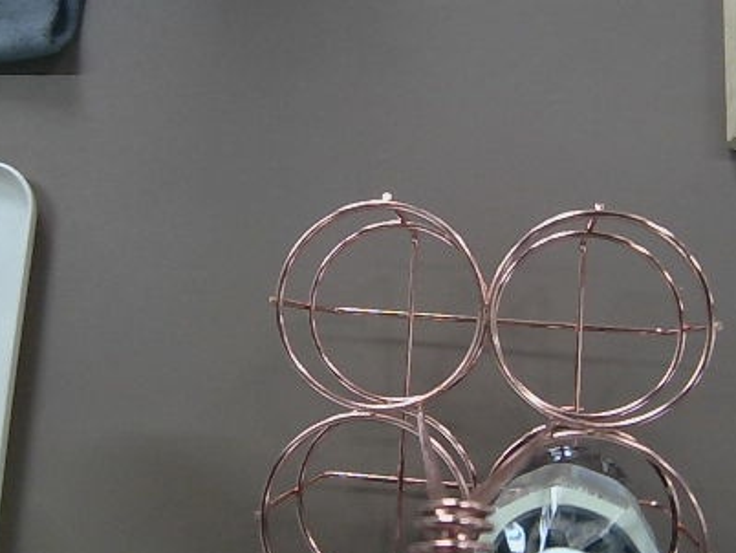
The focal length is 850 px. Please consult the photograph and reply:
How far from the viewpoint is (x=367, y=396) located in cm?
46.9

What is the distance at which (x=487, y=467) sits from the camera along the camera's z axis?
0.465m

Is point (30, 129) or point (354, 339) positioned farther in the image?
point (30, 129)

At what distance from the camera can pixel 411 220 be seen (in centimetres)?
50.3

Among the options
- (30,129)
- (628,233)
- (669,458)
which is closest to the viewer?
(669,458)

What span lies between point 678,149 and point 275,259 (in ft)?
0.799

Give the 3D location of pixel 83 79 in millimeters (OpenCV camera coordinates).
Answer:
(-184, -127, 549)

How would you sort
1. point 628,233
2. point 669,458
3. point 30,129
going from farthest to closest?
point 30,129 > point 628,233 > point 669,458

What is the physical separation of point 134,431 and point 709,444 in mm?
319

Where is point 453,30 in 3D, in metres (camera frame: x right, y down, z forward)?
(0.053, -0.153, 0.526)

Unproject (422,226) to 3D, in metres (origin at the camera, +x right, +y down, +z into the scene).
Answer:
(0.032, -0.030, 0.498)

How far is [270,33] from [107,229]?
160 millimetres

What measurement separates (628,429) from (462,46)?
24.7cm

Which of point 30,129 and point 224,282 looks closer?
point 224,282

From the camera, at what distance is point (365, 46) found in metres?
0.531

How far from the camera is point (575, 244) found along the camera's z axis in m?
0.487

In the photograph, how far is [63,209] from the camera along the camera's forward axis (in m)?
0.530

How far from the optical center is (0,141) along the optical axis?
1.790 feet

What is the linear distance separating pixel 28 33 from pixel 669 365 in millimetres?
437

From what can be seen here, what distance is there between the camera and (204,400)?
0.492 meters

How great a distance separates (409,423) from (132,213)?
0.698 feet

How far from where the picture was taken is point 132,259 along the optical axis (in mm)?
517
